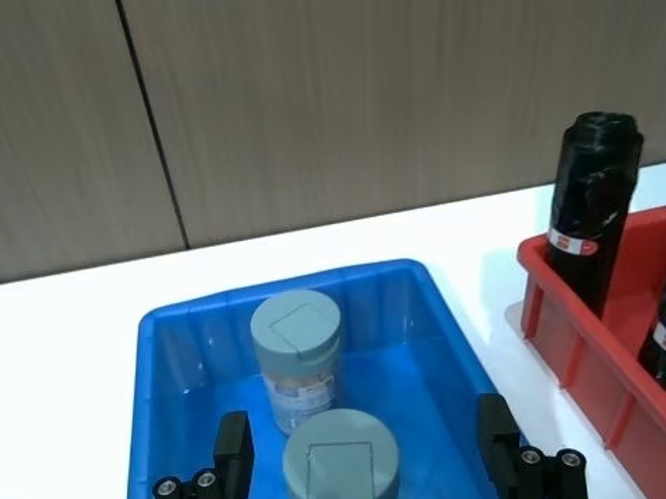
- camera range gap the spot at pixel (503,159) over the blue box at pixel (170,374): 19.7 cm
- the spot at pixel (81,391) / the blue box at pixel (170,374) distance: 9.0 cm
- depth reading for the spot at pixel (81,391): 38.0 cm
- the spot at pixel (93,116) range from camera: 41.9 cm
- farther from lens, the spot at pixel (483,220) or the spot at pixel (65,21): the spot at pixel (483,220)
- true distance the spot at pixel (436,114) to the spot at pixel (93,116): 28.1 cm
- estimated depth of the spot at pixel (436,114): 48.6 cm
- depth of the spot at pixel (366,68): 44.7 cm
